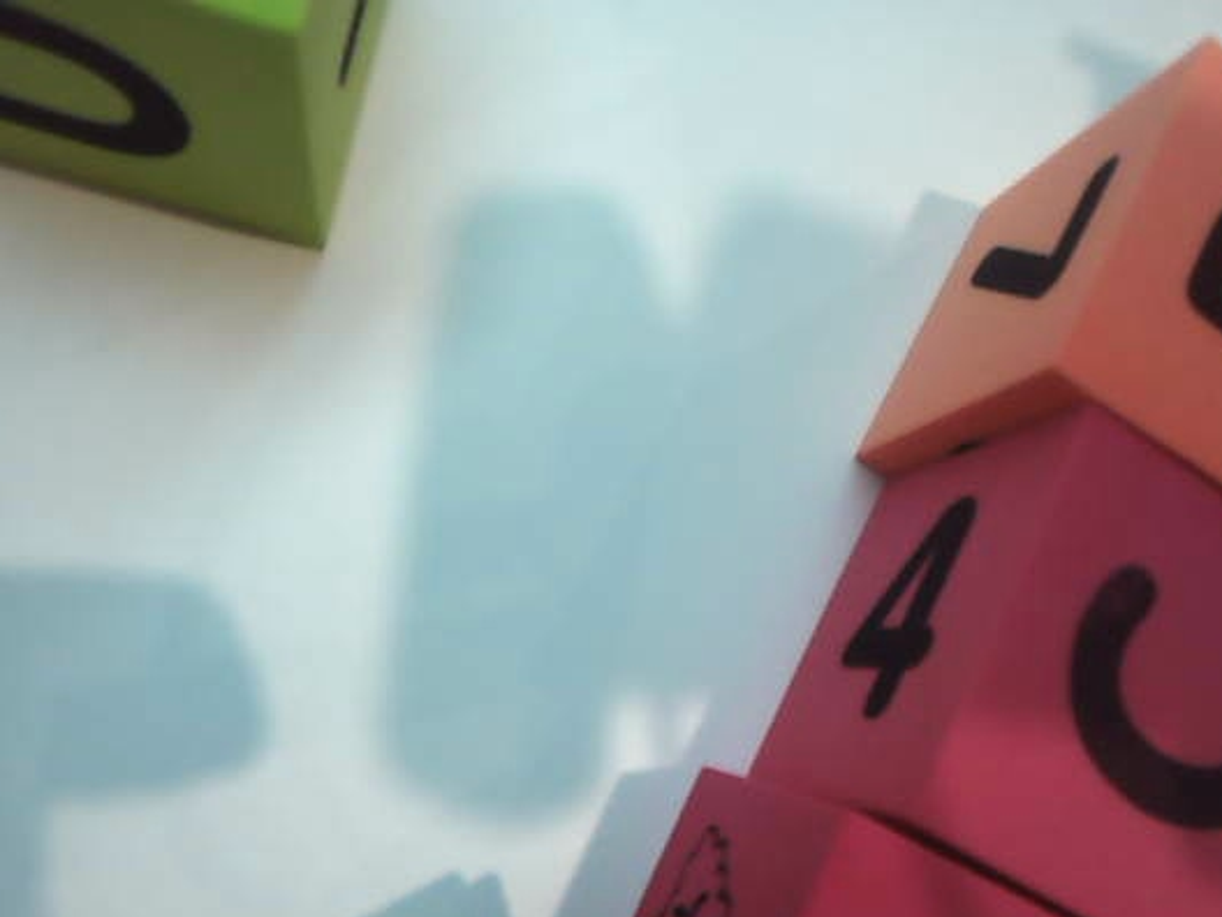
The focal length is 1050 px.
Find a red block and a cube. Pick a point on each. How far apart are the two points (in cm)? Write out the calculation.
Red block: pixel (1079, 670), depth ≈ 10.9 cm
Cube: pixel (1202, 272), depth ≈ 12.0 cm
Offset across the image ≈ 4.7 cm
Depth offset = 12.0 - 10.9 = 1.1 cm
Straight-line distance = sqrt(offset across the image^2 + depth offset^2) = sqrt(4.7^2 + 1.1^2) = 4.8 cm
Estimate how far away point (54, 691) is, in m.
0.12
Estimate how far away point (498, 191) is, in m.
0.15
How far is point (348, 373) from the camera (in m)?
0.14
